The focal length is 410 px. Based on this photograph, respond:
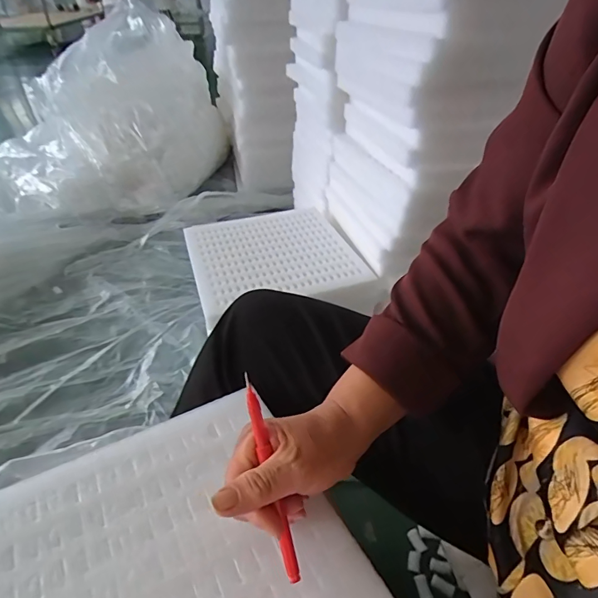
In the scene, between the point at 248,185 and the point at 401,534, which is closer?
the point at 401,534

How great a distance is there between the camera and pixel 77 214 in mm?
1413

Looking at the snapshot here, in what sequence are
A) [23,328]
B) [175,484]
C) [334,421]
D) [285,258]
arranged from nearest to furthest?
[334,421] < [175,484] < [285,258] < [23,328]

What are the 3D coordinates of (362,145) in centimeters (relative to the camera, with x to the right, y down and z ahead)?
(14.9, -36.3, 97.4)

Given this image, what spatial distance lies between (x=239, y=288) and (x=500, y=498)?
57.7 cm

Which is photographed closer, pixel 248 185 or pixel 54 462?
pixel 54 462

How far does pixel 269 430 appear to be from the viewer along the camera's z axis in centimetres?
28.9

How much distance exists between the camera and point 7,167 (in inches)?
65.80

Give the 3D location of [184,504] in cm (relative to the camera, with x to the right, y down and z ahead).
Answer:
(-9.1, 16.2, 32.5)

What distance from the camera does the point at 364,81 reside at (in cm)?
90.0

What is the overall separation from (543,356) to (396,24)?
856 millimetres

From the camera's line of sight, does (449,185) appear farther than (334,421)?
Yes

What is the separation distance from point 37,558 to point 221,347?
0.799 feet

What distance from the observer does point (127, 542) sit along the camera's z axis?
30.2 cm

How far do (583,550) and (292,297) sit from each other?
1.147ft

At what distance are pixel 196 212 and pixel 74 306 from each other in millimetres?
522

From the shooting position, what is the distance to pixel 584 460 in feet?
0.774

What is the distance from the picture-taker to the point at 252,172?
1.517 m

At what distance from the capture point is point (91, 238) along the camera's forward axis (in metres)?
1.360

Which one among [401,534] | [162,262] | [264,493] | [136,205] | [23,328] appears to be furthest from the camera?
[136,205]

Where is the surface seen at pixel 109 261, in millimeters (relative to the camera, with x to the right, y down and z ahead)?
(-581, -113, 1266)

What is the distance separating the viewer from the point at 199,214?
1442 mm

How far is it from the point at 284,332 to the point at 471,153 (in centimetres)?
47.0
